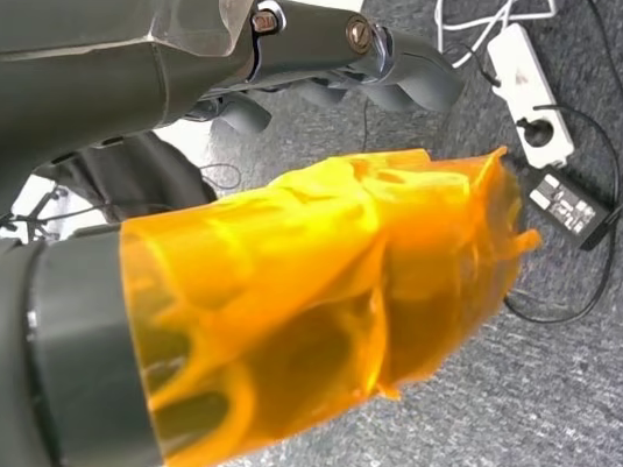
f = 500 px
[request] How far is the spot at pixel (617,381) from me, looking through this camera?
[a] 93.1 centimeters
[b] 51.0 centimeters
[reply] [b] 51.0 centimeters
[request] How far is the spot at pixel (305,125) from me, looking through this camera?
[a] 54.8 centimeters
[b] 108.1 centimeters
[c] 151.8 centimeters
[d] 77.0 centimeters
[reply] [b] 108.1 centimeters
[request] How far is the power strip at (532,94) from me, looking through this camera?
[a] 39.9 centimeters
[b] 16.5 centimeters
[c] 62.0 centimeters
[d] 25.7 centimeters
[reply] [c] 62.0 centimeters
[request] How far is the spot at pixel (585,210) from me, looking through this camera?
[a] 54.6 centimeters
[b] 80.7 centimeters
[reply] [a] 54.6 centimeters
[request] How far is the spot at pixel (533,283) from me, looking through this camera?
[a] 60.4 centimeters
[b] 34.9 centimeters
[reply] [a] 60.4 centimeters
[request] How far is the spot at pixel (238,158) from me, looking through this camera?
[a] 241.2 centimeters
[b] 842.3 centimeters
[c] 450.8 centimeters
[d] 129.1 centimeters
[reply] [d] 129.1 centimeters
